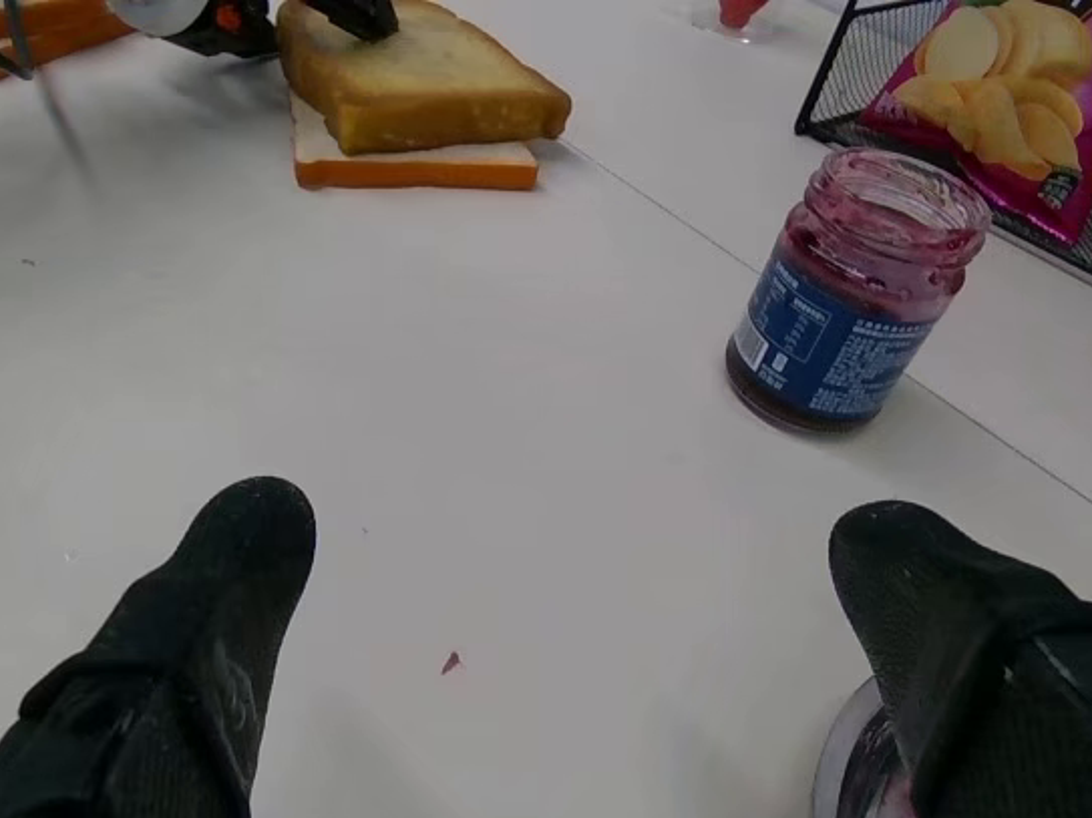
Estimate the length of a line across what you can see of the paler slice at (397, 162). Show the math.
True size ~ 10.7 cm
Edges: (292, 139), (524, 190)
Size in the image = sqrt((524 - 292)**2 + (190 - 139)**2) = 238 px
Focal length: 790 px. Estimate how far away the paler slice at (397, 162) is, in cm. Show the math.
Distance = focal length * true size / size in the image = 790 * 10.7 / 238 = 35.5 cm
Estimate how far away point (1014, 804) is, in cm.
6.9
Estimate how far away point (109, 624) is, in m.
0.071
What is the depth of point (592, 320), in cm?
30.6
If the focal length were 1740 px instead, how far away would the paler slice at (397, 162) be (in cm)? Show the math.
Distance = focal length * true size / size in the image = 1740 * 10.7 / 238 = 78.2 cm
